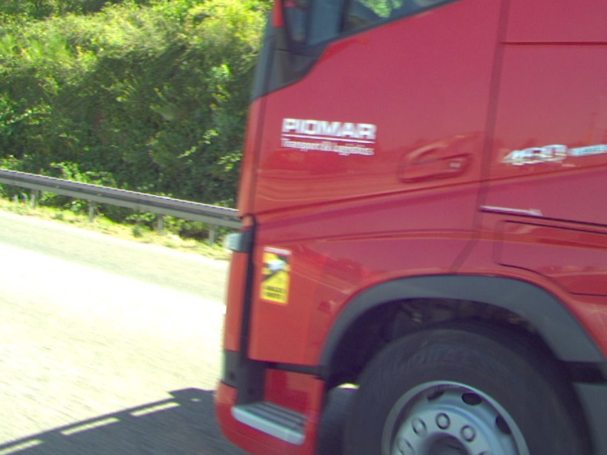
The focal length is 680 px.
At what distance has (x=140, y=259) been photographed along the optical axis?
1027 centimetres

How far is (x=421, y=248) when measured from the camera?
8.81 feet

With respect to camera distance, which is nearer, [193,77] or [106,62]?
[193,77]

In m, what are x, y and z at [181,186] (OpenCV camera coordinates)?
(-2.81, -0.95, 16.08)

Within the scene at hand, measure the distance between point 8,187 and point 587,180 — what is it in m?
18.6

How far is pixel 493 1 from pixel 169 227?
13187 mm

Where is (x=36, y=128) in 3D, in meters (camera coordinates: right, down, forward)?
(-7.59, -2.74, 19.85)

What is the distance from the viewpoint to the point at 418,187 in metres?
2.69

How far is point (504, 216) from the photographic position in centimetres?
248

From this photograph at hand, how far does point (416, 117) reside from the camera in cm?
270

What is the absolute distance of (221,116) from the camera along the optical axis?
637 inches

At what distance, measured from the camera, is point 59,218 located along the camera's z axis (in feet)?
46.2

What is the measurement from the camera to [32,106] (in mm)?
20256

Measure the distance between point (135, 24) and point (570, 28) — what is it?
18639 mm

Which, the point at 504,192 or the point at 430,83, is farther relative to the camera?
the point at 430,83

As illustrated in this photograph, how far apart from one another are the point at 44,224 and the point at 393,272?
39.1 feet

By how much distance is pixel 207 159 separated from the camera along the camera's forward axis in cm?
1608

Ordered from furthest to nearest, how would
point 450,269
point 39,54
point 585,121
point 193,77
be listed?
point 39,54 → point 193,77 → point 450,269 → point 585,121

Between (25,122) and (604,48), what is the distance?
19753 mm

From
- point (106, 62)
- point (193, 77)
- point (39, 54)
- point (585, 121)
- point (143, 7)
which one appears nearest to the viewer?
point (585, 121)

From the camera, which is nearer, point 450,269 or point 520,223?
point 520,223

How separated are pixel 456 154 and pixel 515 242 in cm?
39

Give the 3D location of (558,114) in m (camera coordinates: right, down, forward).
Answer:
(0.91, -0.39, 2.35)
